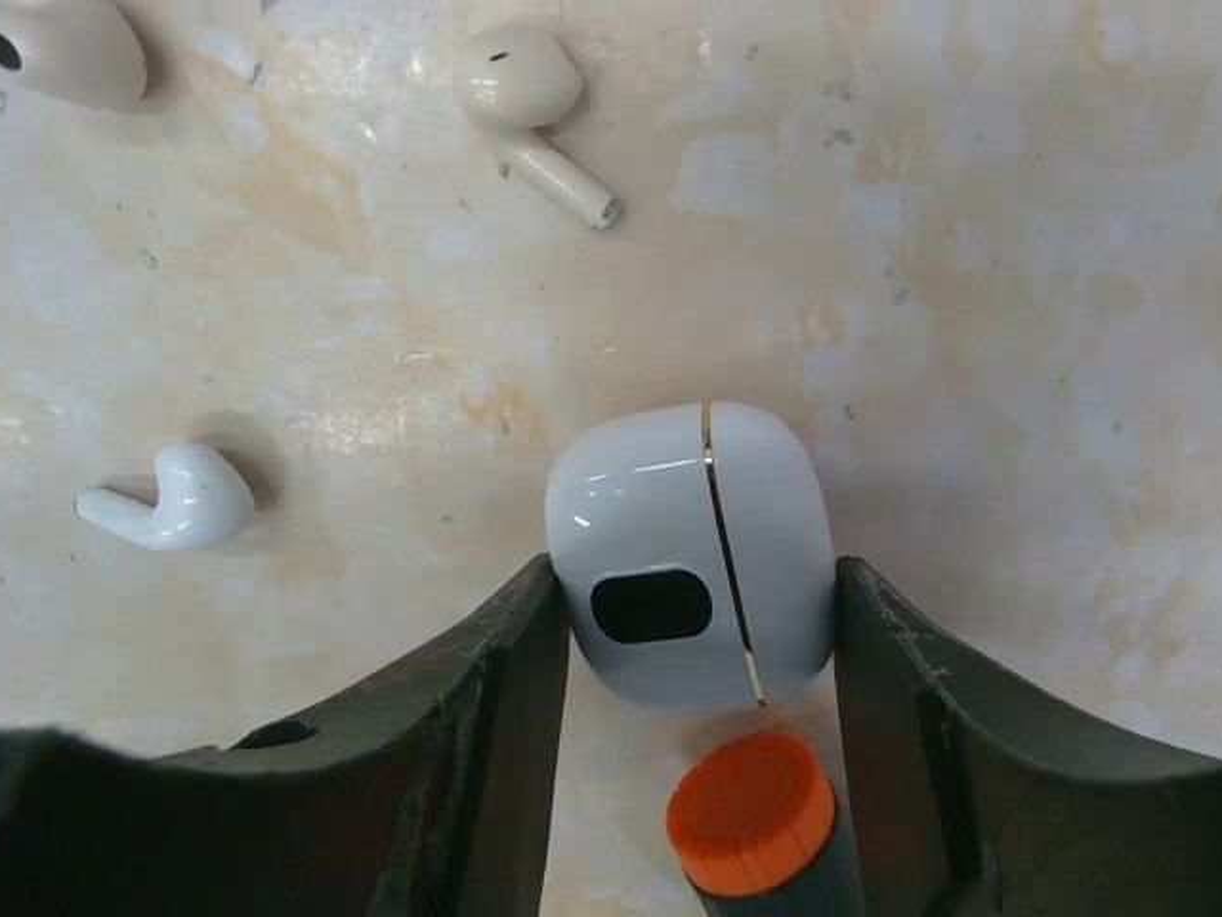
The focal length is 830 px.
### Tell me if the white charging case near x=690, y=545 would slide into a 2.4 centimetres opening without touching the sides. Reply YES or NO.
NO

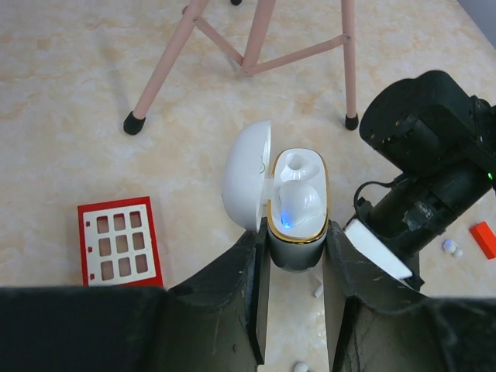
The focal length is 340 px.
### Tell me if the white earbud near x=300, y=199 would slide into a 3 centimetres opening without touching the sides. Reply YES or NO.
YES

